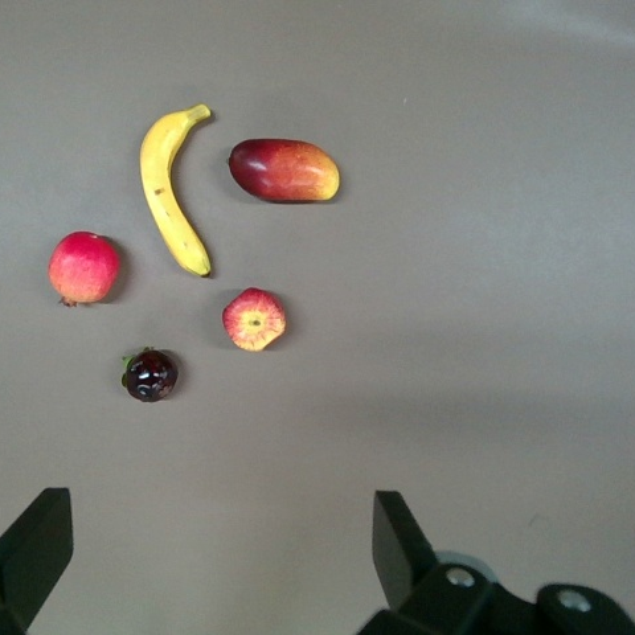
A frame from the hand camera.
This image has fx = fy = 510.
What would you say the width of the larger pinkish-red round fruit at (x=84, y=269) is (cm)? The larger pinkish-red round fruit at (x=84, y=269): about 7.7 cm.
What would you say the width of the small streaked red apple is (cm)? The small streaked red apple: about 6.6 cm.
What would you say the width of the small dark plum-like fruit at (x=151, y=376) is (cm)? The small dark plum-like fruit at (x=151, y=376): about 6.0 cm.
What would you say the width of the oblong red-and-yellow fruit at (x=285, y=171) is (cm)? The oblong red-and-yellow fruit at (x=285, y=171): about 6.5 cm.
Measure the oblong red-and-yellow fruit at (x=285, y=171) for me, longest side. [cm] 11.9 cm.
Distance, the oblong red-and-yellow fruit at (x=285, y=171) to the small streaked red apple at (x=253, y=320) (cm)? Around 16.3 cm.
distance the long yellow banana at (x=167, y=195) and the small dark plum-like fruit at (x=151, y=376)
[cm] roughly 20.4 cm
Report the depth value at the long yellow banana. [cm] Approximately 57.0 cm.
